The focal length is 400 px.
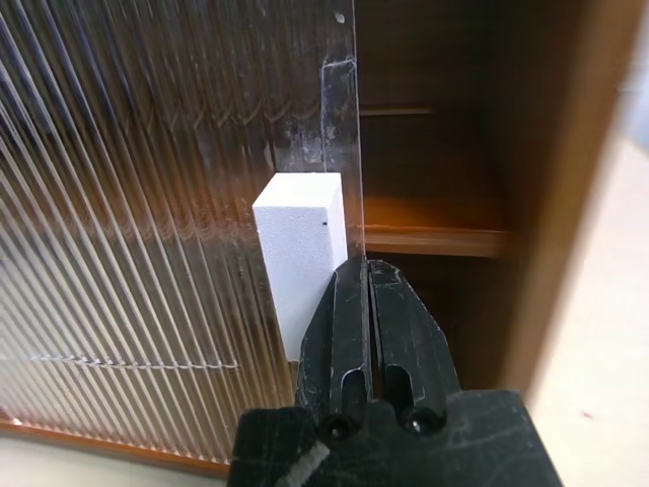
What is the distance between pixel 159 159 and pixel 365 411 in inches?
4.22

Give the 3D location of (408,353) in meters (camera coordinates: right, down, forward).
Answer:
(0.016, 0.021, 0.075)

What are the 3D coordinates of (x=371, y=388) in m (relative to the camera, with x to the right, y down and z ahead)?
(0.009, 0.027, 0.075)

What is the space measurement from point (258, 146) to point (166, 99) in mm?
32

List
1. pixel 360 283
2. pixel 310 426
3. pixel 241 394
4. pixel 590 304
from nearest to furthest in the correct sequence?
pixel 310 426, pixel 360 283, pixel 590 304, pixel 241 394

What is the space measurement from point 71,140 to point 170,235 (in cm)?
4.6

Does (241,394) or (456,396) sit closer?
(456,396)

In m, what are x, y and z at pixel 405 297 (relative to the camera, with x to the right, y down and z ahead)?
(0.019, 0.012, 0.091)

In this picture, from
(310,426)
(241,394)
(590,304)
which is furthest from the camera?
(241,394)

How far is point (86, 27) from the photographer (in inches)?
4.46

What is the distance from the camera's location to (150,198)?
143 mm

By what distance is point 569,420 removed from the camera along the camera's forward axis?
181 millimetres

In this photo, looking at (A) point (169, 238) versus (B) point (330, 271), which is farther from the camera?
(A) point (169, 238)

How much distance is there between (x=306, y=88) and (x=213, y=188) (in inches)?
1.87

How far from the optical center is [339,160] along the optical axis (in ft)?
0.374

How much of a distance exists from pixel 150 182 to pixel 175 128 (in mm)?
25

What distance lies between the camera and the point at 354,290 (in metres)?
0.095

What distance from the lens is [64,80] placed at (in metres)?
0.124

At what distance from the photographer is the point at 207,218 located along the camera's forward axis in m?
0.141

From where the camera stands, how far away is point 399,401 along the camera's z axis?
7.3 cm

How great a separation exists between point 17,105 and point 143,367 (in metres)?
0.129

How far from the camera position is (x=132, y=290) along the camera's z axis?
0.561 feet

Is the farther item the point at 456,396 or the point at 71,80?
the point at 71,80
